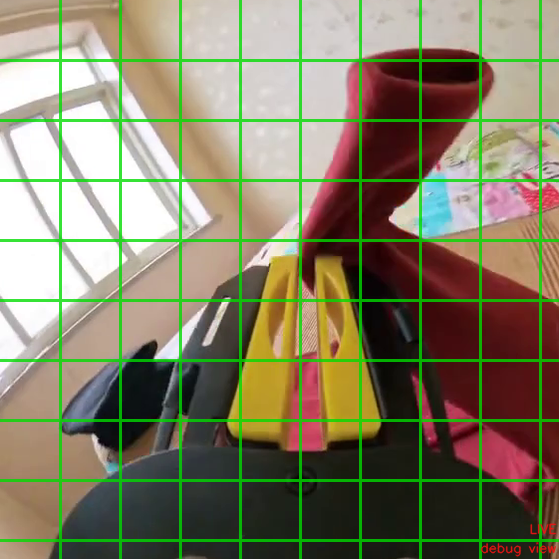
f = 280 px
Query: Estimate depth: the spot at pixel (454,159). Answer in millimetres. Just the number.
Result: 1116
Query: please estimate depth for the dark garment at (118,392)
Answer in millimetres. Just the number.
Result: 662
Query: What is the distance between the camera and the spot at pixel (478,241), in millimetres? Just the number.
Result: 595
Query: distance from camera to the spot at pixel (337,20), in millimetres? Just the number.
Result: 1063
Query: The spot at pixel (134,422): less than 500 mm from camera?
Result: Nope
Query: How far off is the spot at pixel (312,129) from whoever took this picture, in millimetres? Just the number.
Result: 1516
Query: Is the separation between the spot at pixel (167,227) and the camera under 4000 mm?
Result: Yep
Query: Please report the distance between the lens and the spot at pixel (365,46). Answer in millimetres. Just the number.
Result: 1092
